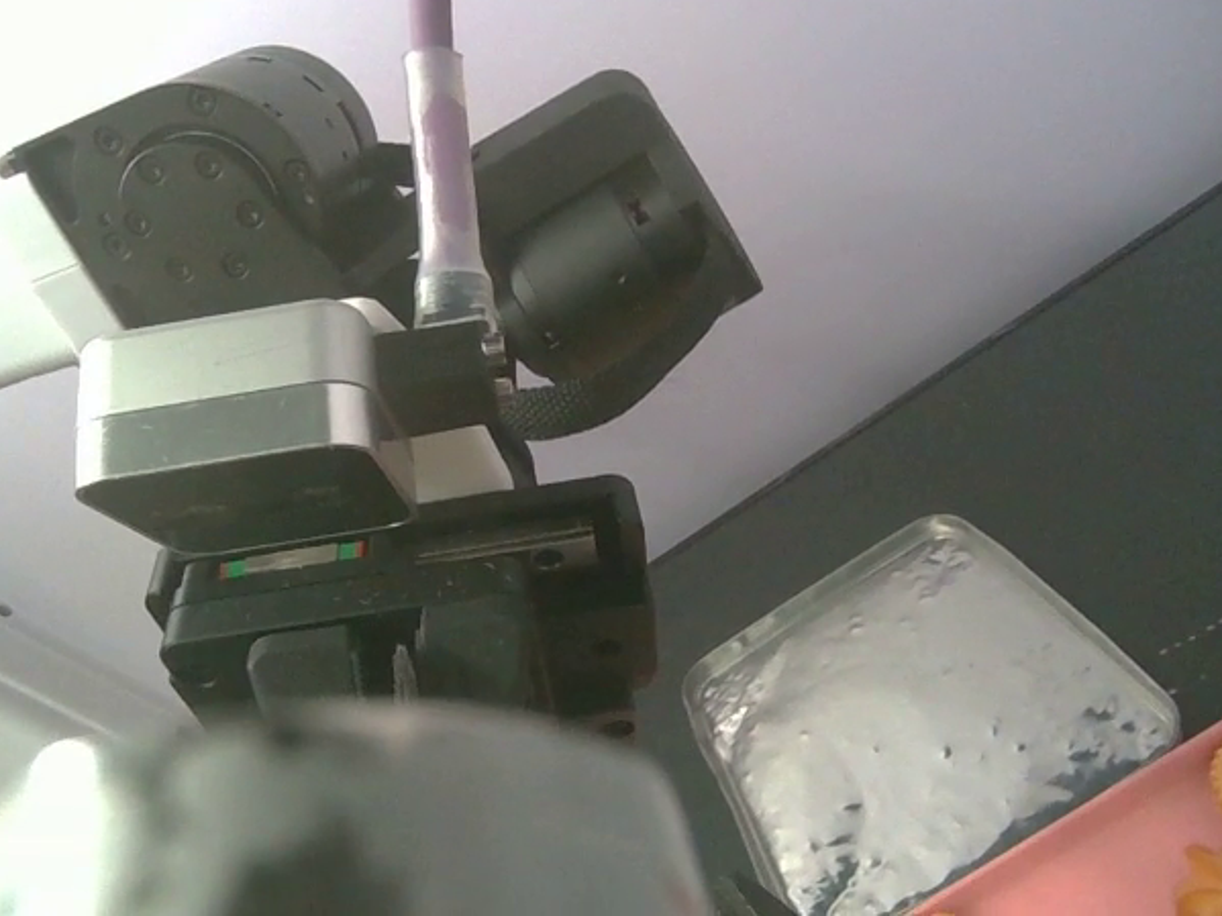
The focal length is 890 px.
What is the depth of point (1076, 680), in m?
0.385
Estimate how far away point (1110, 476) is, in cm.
46.0
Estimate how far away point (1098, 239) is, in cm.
65.7
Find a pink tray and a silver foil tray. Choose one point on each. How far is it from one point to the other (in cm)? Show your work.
Pink tray: at (1102, 866), depth ≈ 32.5 cm
Silver foil tray: at (923, 710), depth ≈ 41.8 cm
Gap in the image plane ≈ 3.9 cm
Depth gap = 41.8 − 32.5 = 9.3 cm
Straight-line distance = √(gap in the image plane² + depth gap²) = √(3.9² + 9.3²) = 10.1 cm
